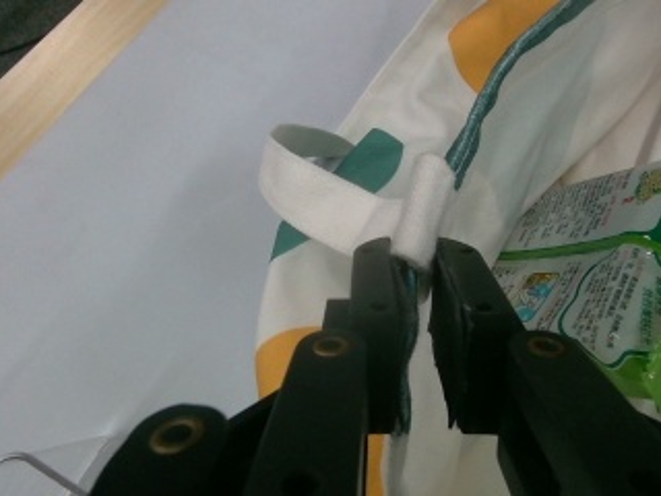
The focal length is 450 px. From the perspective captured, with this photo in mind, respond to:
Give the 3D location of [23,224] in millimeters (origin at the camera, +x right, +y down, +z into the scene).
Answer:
(-181, -14, 282)

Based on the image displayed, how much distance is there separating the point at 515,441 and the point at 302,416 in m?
0.04

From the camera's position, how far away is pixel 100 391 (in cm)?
25.4

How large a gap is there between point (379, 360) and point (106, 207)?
0.838 feet

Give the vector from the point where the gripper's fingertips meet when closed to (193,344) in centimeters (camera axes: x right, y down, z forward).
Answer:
(-9.6, 4.6, 14.7)

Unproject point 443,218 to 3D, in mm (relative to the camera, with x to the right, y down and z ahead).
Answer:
(29, -8, 114)

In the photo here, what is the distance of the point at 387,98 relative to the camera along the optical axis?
0.914 ft

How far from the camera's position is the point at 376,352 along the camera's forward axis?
0.253 feet

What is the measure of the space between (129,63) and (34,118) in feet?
0.23

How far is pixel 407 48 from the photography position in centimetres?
28.4

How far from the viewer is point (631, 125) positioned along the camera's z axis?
0.863ft

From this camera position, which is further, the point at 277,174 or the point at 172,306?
the point at 172,306

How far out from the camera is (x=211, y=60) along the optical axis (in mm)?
310

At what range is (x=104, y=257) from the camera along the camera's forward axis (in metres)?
0.28

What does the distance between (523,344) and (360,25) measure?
0.978 feet

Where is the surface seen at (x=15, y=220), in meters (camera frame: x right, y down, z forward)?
(-0.187, -0.017, 0.283)

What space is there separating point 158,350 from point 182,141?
130mm

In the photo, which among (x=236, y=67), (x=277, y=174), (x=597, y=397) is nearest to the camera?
(x=597, y=397)

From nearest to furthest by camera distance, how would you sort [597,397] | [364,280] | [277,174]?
[597,397]
[364,280]
[277,174]

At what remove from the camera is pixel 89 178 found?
0.949 feet

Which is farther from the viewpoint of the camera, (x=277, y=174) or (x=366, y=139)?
(x=366, y=139)

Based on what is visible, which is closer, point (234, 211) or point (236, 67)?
point (234, 211)

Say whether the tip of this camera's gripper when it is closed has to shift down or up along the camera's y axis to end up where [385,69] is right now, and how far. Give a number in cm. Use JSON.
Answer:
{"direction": "up", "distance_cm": 12.5}

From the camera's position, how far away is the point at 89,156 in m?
0.29

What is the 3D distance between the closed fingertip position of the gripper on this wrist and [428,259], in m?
0.007

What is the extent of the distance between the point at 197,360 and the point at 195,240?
2.76 inches

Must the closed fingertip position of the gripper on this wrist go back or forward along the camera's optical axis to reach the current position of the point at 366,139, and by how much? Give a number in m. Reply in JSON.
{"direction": "forward", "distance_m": 0.155}
